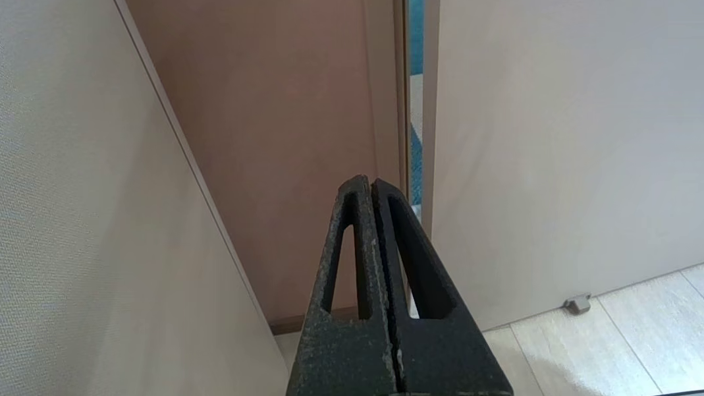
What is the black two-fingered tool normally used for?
It is used for gripping and picking up objects.
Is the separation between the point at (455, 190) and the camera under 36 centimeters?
Nope.
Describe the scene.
A black gripper with its fingers together points into an indoor space with pale wall-like surfaces and a brownish-pink panel. A narrow gap beside the panel shows some blue beyond it. At the lower right is a light floor with thin seams and a small fitting near the base of the pale panel.
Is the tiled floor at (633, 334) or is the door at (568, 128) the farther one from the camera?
The tiled floor.
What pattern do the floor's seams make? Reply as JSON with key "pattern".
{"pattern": "thin straight lines dividing the floor into sections"}
